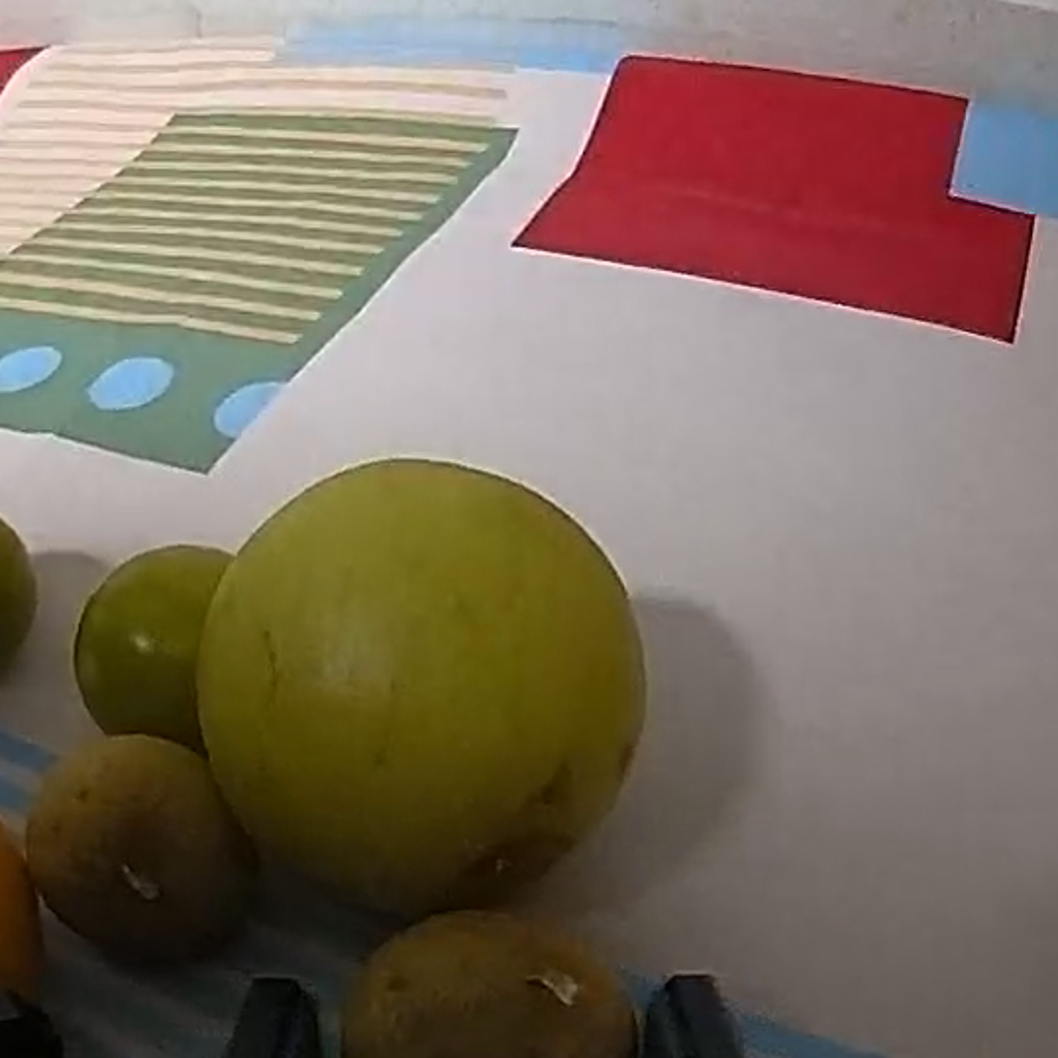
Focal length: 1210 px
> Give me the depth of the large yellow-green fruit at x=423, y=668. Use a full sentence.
The large yellow-green fruit at x=423, y=668 has a depth from the camera of 11.5 centimetres.
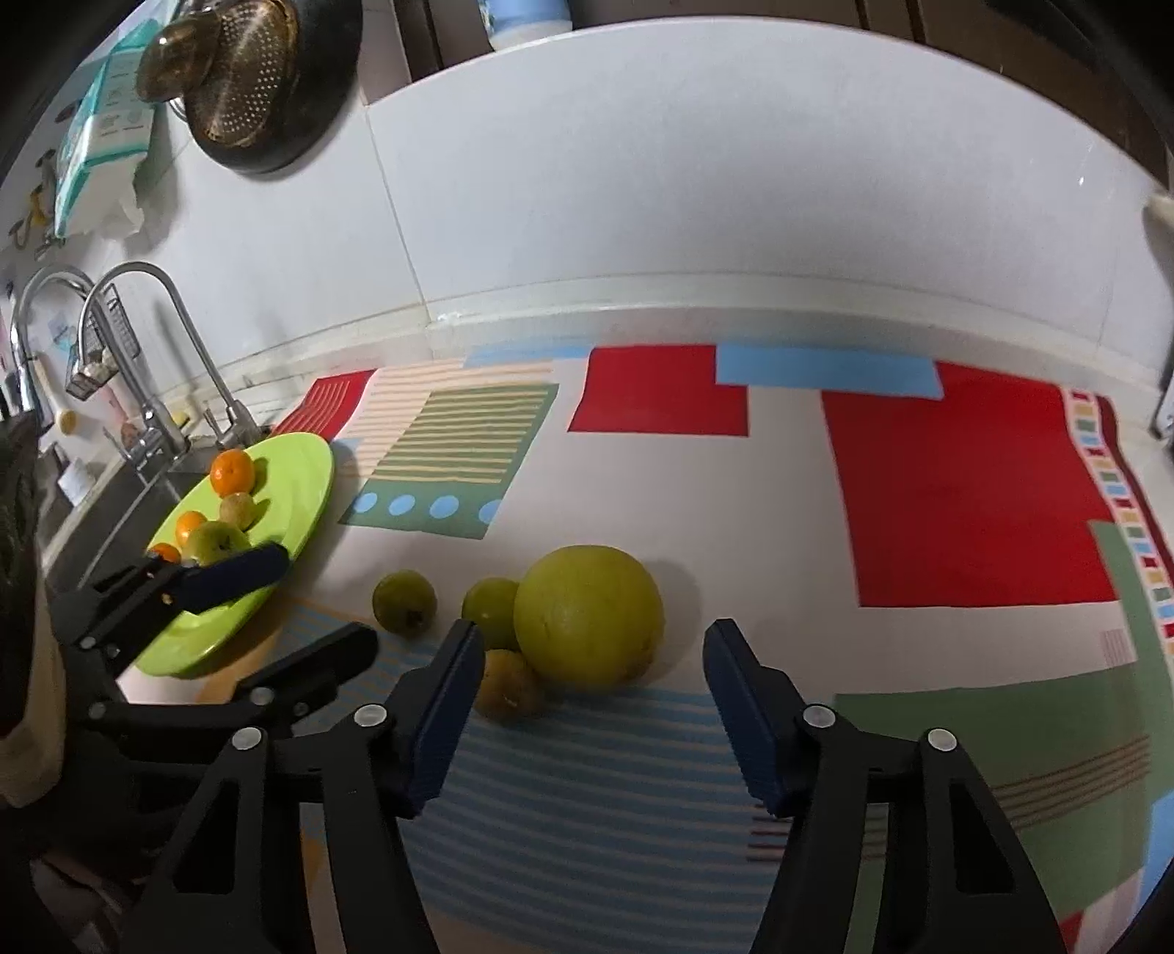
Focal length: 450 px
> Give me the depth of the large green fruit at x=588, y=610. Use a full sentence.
The large green fruit at x=588, y=610 has a depth from the camera of 13.0 centimetres.
